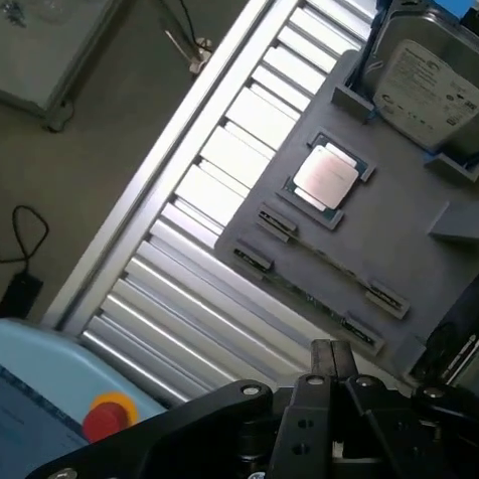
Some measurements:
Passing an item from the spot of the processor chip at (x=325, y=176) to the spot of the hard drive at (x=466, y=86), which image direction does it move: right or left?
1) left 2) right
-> 2) right
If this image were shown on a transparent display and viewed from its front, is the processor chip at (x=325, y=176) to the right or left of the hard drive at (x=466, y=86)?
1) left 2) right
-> 1) left
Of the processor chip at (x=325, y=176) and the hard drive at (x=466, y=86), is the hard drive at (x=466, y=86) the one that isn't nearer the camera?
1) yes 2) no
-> 2) no
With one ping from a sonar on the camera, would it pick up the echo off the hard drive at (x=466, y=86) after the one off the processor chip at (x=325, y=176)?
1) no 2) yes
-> 1) no
